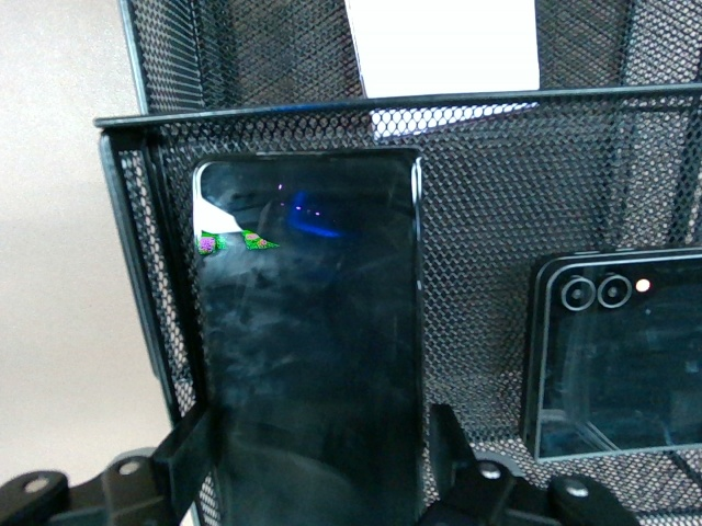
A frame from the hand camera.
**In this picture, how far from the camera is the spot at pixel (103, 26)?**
0.234 m

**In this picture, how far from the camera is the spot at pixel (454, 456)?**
0.118 m

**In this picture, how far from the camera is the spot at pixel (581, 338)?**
0.157 m

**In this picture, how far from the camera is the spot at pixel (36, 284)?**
0.274 m

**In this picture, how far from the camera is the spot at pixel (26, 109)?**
0.244 m

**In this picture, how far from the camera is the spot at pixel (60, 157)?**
0.252 m

